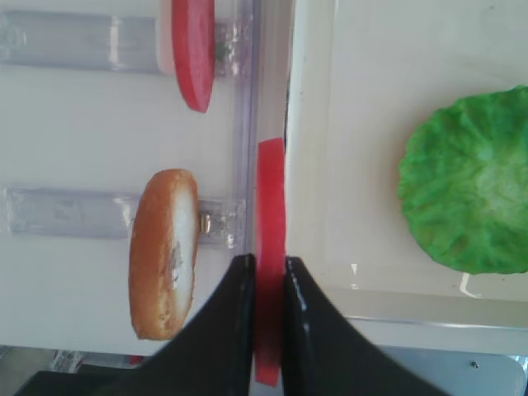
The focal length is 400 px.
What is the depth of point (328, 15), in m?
0.253
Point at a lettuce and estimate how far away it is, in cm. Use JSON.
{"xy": [463, 189], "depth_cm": 25.5}
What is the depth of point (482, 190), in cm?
25.4
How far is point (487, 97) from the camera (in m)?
0.240
